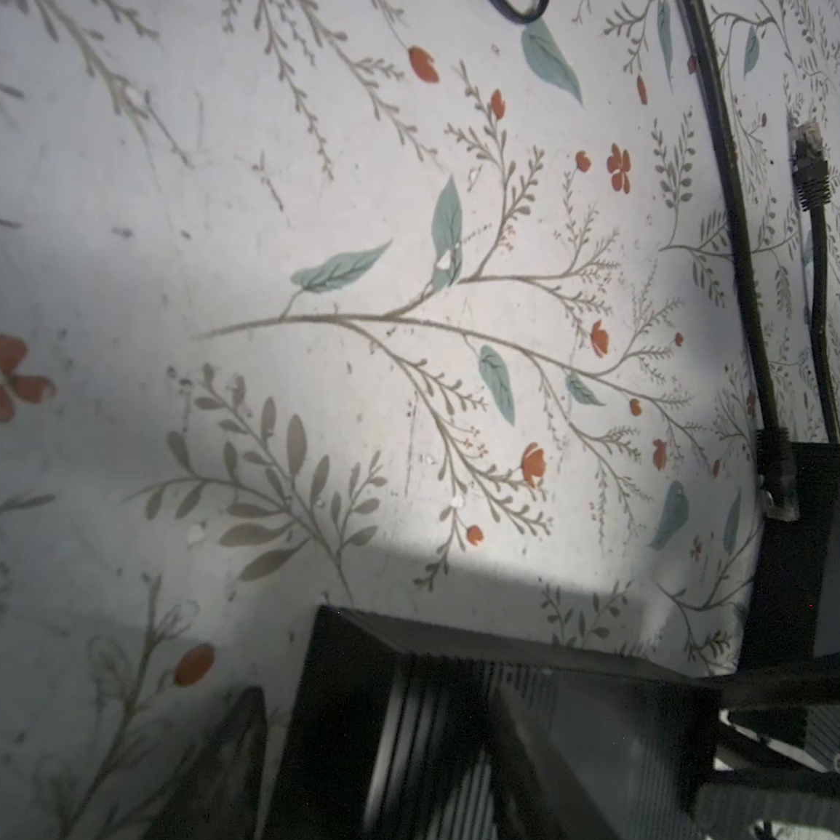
**My fingers vs the box located at (430, 726): how far apart, left to right? A rough figure will do.**
right: 11 millimetres

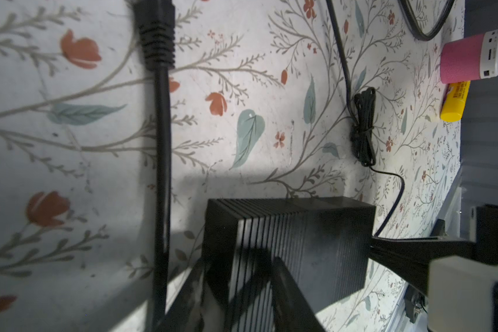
**My fingers vs the pink speaker located at (467, 58): how far apart, left to right? A rough figure will do.**
right: 345 millimetres

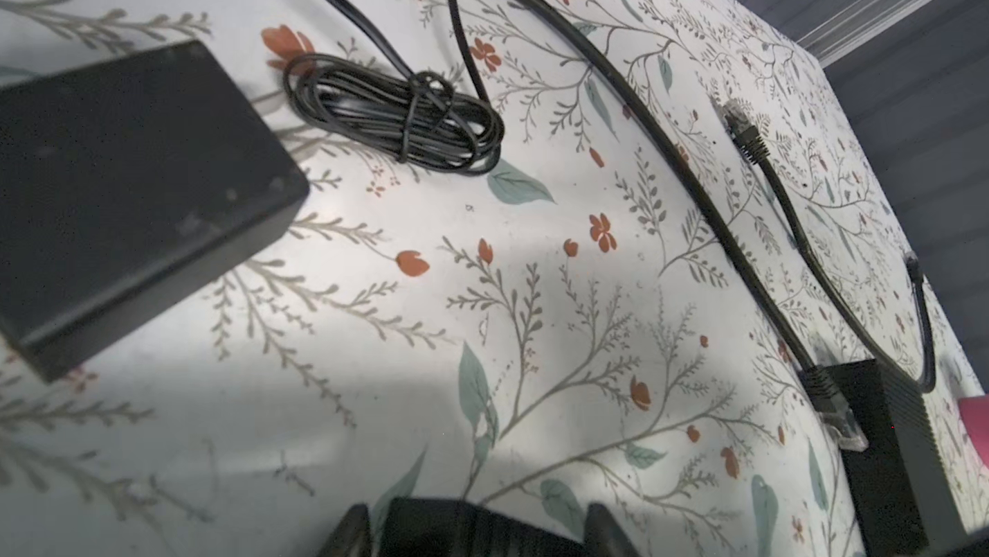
**My fingers vs the dark upright box located at (890, 483): how far apart, left to right? A rough figure will do.**
right: 207 millimetres

